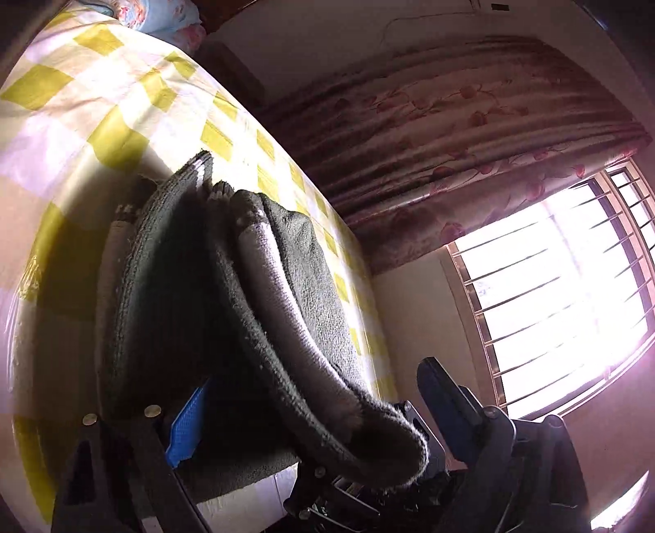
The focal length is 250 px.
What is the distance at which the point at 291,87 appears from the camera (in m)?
1.305

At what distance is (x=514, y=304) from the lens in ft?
2.268

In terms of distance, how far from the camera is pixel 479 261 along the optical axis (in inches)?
30.47

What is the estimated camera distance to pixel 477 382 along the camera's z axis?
0.652m

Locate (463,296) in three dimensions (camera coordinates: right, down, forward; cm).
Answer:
(46.2, 3.4, 73.7)

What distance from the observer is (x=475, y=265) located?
77.8cm

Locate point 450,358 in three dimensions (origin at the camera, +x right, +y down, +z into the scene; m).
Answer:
(0.405, 0.231, 0.705)

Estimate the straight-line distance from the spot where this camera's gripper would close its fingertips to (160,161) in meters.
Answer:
0.205

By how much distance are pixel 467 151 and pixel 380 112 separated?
1.580ft

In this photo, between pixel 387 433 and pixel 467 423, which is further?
pixel 387 433

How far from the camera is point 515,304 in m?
0.690

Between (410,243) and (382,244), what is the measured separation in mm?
106

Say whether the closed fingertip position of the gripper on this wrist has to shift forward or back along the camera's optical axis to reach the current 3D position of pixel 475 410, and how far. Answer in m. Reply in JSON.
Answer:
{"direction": "back", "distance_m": 0.061}

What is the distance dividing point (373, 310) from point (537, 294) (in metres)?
0.616

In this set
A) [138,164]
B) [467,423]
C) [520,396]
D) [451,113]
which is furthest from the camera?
[451,113]

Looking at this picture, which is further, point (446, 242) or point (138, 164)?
point (446, 242)

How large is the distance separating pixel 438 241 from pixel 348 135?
63.2 cm

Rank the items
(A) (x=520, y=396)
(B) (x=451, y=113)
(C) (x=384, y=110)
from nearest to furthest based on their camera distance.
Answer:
(A) (x=520, y=396), (B) (x=451, y=113), (C) (x=384, y=110)

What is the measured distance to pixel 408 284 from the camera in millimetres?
821

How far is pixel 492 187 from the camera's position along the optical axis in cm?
70.0

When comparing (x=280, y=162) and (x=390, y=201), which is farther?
(x=390, y=201)

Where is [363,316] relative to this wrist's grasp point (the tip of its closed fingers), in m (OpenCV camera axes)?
(0.099, 0.038, 0.474)

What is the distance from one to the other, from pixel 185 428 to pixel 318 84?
175.2 centimetres

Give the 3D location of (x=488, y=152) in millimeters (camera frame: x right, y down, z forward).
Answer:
(592, -475, 665)

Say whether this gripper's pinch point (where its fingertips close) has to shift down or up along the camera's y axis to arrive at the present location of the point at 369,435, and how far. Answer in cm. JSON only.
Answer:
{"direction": "down", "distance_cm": 3.6}

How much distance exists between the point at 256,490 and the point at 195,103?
16.49 inches

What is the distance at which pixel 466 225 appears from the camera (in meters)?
0.748
